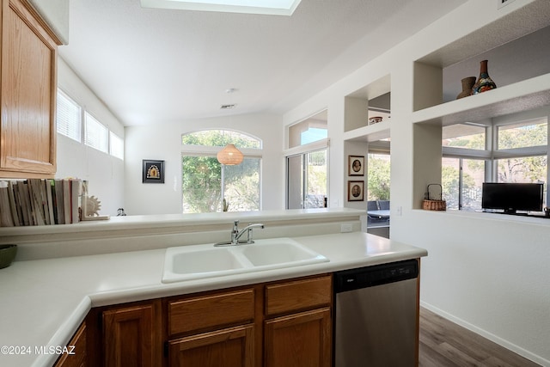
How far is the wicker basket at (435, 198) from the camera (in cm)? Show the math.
Opposite edges: (434, 183), (434, 210)
True span: about 28.8 cm
Span in pixels = 210 - 183 = 27 px
Focal length: about 250 px
Distance = focal length * true span / span in pixels = 250 * 28.8 / 27 = 266.7 cm
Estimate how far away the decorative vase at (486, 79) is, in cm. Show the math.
Opposite edges: (484, 59), (484, 92)
True span: about 29.7 cm
Span in pixels = 92 - 59 = 33 px
Distance = focal length * true span / span in pixels = 250 * 29.7 / 33 = 225.0 cm
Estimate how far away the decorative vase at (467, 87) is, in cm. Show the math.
Opposite edges: (475, 77), (456, 99)
True span: about 28.3 cm
Span in pixels = sqrt((475 - 456)^2 + (99 - 77)^2) = 29 px
Distance = focal length * true span / span in pixels = 250 * 28.3 / 29 = 244.0 cm
